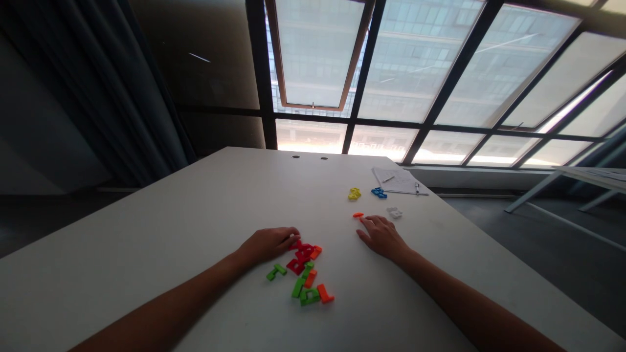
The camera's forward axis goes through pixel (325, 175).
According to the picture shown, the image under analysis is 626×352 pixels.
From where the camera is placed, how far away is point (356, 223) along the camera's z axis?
48.8 centimetres

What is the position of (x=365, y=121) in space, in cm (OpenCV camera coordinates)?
(39.5, -71.2, 151.7)

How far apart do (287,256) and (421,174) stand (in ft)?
6.135

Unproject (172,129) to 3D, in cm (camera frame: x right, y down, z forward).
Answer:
(-136.5, -54.9, 136.0)

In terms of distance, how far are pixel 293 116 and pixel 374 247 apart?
153.0 cm

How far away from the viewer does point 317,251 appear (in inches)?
15.15

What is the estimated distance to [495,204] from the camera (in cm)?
196.7

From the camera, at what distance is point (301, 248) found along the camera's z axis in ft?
1.275

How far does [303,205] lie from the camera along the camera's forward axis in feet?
2.027

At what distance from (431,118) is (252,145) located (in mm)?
1935

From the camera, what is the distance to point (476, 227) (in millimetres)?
518

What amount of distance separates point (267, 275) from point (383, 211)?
0.429 m

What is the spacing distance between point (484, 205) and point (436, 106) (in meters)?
1.753

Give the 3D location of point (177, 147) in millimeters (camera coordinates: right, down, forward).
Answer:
(-1445, -373, 1493)

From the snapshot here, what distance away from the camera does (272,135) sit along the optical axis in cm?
157.0

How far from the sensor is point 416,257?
35.6 cm

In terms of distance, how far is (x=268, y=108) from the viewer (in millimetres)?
1433
